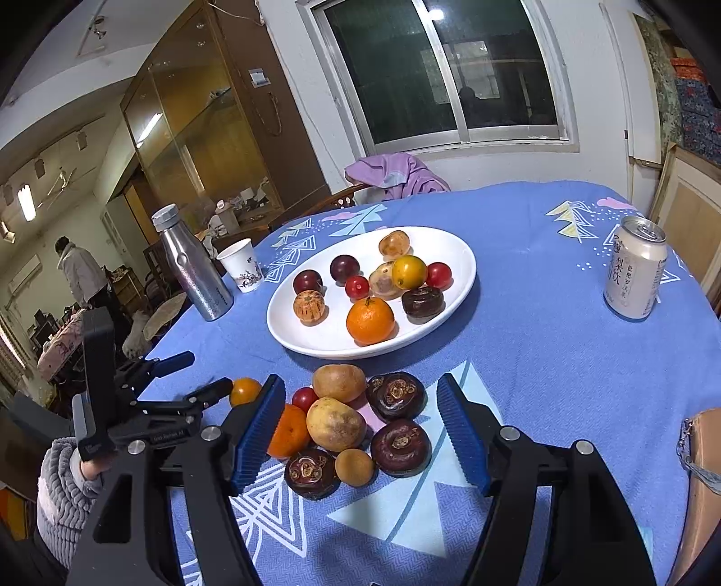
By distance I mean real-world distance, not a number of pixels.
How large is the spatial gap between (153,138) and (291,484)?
6.809 ft

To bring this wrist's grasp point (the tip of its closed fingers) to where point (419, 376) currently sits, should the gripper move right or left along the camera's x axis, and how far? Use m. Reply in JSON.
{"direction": "right", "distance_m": 0.049}

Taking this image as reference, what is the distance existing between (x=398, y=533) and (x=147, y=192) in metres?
4.534

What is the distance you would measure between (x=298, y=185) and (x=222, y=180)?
18.14 inches

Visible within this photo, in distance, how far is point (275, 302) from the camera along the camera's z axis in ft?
1.151

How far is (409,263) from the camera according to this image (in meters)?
0.279

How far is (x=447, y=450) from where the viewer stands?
0.572 ft

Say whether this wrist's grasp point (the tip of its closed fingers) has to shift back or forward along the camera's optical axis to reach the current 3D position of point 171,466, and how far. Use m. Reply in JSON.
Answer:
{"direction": "back", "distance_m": 0.069}

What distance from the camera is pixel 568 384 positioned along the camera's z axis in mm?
173

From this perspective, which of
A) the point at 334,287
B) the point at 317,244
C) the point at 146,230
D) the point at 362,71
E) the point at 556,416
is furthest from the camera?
the point at 146,230

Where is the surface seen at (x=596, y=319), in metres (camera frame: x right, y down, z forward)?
(0.234, 0.012, 0.204)

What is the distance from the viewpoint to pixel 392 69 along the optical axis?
41.45 inches

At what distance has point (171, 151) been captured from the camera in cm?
122.9

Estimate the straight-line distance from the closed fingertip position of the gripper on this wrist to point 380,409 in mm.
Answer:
86

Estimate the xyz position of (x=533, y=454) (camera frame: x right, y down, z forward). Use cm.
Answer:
(5.2, 4.5, 6.4)

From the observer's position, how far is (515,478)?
0.057m

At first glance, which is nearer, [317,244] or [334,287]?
[334,287]

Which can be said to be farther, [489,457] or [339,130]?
[339,130]

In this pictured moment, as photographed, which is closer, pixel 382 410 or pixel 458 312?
pixel 382 410

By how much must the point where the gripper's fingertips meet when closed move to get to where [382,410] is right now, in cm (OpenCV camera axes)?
(1.4, 4.2, 7.2)

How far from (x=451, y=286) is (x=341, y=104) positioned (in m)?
1.412

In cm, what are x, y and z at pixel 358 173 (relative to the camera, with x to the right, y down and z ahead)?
(-1.6, -59.7, 113.6)

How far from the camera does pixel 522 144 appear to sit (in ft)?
3.294

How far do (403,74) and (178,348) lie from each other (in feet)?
5.032

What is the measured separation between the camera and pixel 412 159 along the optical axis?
1.005 metres

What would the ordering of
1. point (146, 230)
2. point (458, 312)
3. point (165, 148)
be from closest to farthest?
point (458, 312) → point (165, 148) → point (146, 230)

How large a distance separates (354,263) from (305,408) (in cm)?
20.8
